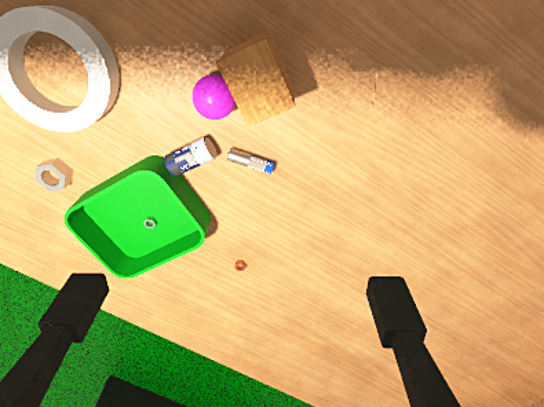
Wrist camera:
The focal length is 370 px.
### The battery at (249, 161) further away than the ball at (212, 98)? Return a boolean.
true

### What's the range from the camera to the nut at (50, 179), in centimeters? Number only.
41.6

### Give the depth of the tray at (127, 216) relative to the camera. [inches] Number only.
17.5

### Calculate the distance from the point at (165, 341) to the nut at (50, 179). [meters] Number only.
1.350

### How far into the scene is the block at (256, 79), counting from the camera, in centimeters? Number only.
29.8

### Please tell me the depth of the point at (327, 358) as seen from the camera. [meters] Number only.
0.577

